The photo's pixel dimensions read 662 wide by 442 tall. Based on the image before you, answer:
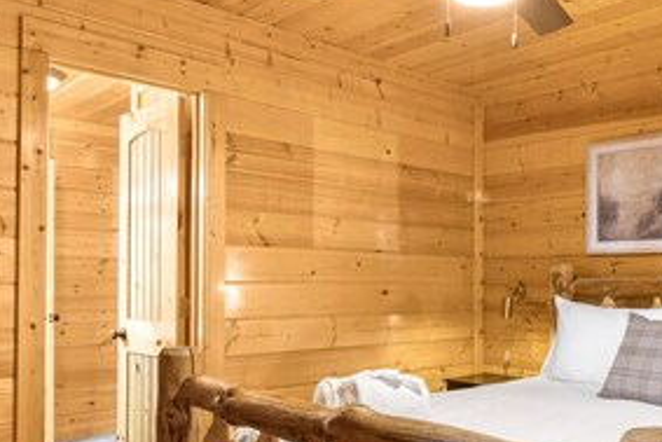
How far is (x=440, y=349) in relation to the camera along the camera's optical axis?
4209 mm

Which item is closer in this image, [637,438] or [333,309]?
[637,438]

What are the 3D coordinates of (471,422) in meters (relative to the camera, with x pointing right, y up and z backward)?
(0.47, -0.67, -2.26)

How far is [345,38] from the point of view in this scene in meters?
3.76

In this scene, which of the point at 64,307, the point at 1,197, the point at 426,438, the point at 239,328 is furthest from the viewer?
the point at 64,307

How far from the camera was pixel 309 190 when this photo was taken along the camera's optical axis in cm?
378

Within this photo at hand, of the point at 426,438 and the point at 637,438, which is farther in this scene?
the point at 426,438

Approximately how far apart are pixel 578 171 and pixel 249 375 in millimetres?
2127

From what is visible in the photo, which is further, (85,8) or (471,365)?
(471,365)

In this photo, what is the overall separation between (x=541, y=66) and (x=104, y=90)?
287 cm

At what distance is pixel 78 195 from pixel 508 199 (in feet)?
11.2

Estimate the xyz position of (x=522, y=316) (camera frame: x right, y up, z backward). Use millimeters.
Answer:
(1173, -583, -4159)

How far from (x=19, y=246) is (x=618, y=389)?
93.4 inches

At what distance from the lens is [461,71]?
4.12 meters

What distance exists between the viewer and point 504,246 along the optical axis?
4.34 meters

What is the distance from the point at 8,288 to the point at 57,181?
3.12 meters

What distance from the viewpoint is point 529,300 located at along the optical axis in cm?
411

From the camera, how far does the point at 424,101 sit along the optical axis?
428 cm

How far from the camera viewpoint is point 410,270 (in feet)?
13.5

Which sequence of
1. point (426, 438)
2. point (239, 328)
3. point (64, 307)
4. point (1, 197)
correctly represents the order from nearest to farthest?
point (426, 438)
point (1, 197)
point (239, 328)
point (64, 307)

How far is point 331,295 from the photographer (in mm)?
3786

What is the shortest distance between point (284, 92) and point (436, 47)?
81 cm

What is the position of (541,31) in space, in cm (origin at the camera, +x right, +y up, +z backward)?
(72, 63, -240)
